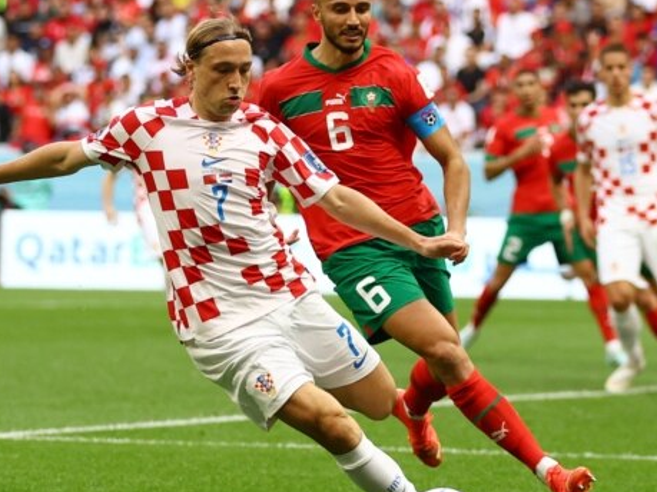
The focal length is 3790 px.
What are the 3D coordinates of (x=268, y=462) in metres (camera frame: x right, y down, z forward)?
(-0.32, 1.17, 20.43)

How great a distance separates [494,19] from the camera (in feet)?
186

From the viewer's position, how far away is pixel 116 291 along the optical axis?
165 feet

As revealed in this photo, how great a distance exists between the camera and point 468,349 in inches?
1393

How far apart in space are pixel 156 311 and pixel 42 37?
70.4ft

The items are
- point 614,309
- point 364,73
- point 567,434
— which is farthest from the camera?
point 614,309

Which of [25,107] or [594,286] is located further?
[25,107]

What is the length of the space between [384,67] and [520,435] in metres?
2.37

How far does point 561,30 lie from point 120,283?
7.72m

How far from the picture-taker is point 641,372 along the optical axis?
3144 cm

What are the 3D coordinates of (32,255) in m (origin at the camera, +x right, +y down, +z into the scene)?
(-3.99, 0.13, 51.00)

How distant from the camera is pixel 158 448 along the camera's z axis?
21.5m

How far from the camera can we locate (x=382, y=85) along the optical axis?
1780 centimetres

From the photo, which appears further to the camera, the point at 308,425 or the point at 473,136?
the point at 473,136

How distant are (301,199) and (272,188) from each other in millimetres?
1250

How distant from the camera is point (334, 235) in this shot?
704 inches

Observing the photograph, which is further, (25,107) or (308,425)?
(25,107)

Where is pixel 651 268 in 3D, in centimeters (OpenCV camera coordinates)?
(233, 16, 2735)

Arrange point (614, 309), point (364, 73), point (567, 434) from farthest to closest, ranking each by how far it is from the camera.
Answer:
1. point (614, 309)
2. point (567, 434)
3. point (364, 73)

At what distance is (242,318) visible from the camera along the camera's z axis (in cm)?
1472

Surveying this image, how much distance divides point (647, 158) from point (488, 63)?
28.4 m

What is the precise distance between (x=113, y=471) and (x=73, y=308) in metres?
24.7

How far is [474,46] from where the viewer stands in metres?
55.8
